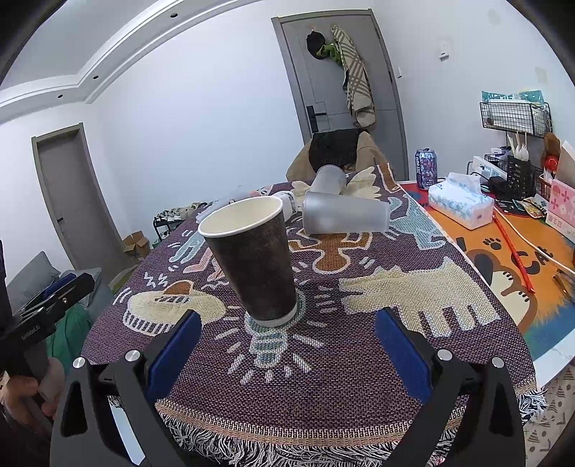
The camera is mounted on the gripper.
point-to-point distance the tissue pack at x=462, y=205–the dark brown paper cup at x=252, y=258 ... 39.2 centimeters
point-to-point distance the can at x=426, y=169–the patterned purple cloth at x=323, y=359 ... 54.8 centimeters
point-to-point distance point x=329, y=75–point x=186, y=74 ... 130.7 centimeters
point-to-point distance point x=187, y=175–point x=455, y=142 ... 222.6 centimeters
point-to-point distance point x=341, y=268–point x=319, y=422 ... 21.9 centimeters
